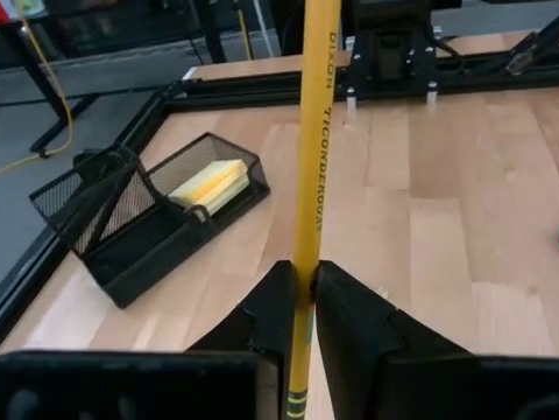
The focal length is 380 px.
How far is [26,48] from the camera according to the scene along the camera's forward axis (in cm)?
240.4

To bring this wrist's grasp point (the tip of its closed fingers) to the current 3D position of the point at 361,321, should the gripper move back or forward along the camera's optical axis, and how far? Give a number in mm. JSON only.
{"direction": "back", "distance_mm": 40}

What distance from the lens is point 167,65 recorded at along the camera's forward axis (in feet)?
9.996

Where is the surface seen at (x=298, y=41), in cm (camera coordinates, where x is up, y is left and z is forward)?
(37.0, -4.2, 83.2)

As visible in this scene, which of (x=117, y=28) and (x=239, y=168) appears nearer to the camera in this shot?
(x=239, y=168)

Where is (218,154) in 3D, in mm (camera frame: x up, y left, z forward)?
(69, 77, 474)

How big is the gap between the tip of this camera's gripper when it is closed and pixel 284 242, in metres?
0.277

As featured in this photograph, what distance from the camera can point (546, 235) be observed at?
332 millimetres

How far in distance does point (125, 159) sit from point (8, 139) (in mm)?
3055

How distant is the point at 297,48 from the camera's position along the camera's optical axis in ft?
2.744

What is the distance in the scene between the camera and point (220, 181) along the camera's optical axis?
16.38 inches

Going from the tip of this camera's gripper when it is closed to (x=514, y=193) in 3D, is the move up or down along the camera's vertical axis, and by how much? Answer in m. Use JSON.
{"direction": "up", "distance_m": 0.037}

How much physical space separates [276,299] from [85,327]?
34.8cm

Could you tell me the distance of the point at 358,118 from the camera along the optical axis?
516 mm

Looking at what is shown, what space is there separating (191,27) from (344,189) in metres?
3.254

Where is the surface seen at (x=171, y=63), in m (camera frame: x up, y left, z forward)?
(1.194, 0.881, 3.064)

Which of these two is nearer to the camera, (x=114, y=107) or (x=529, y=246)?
(x=529, y=246)

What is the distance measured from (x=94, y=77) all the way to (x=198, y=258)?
11.231 feet

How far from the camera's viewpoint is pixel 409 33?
1.617 feet

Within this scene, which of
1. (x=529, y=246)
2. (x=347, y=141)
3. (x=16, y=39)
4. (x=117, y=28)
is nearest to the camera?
(x=529, y=246)

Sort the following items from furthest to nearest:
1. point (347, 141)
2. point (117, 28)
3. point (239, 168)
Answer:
point (117, 28) > point (347, 141) > point (239, 168)

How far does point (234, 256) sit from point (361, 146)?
21.2 centimetres

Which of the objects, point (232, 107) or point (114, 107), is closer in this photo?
point (232, 107)

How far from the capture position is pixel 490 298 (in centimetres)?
30.1

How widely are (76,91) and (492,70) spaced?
3.323 meters

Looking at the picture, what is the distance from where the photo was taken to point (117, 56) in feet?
11.324

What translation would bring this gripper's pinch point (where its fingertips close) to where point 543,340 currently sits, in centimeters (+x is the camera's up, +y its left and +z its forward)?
(-7.3, -18.2, 16.2)
